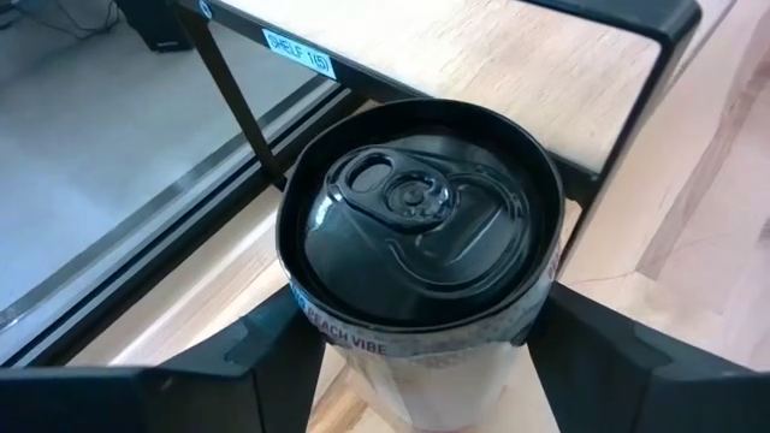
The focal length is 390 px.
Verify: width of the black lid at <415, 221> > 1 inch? yes
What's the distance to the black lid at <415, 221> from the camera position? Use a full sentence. The camera depth at the black lid at <415, 221> is 3.1 inches.
